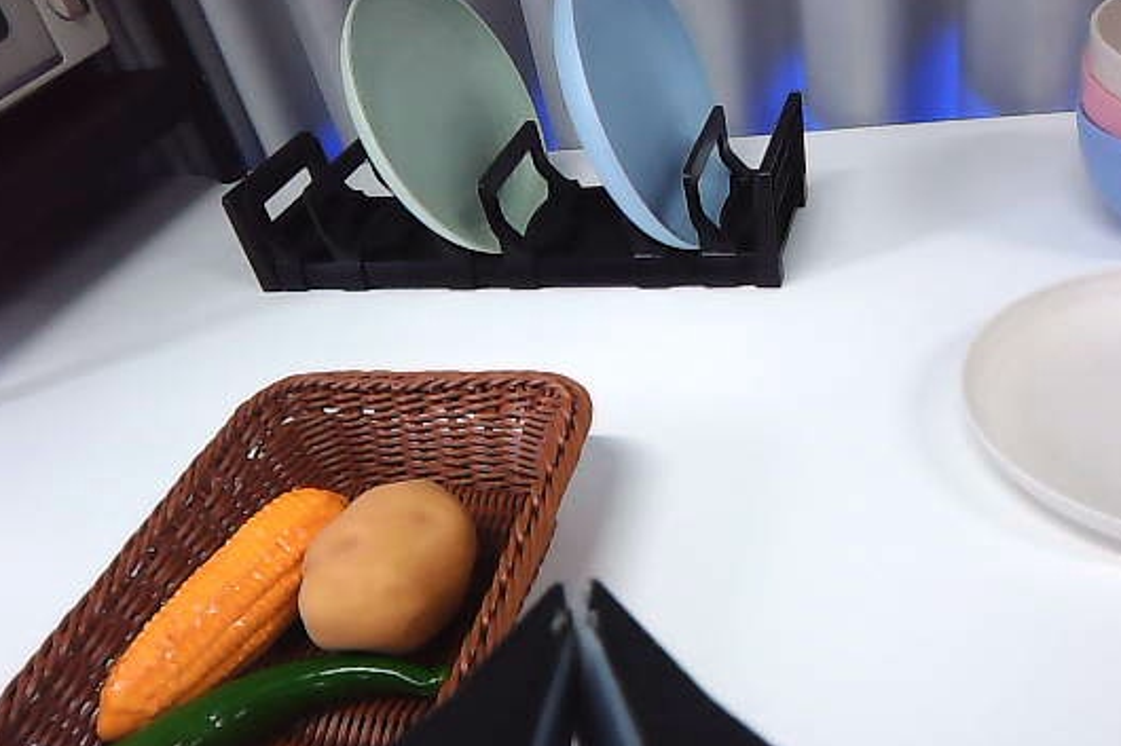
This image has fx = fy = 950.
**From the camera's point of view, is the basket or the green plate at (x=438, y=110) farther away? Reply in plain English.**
Of the green plate at (x=438, y=110) and the basket, the more remote from the camera is the green plate.

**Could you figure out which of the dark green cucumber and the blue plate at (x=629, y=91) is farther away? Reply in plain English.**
Checking the dark green cucumber against the blue plate at (x=629, y=91), the farther from the camera turns out to be the blue plate.

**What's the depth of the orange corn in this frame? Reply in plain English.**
The distance between the camera and the orange corn comes out to 39.8 cm.

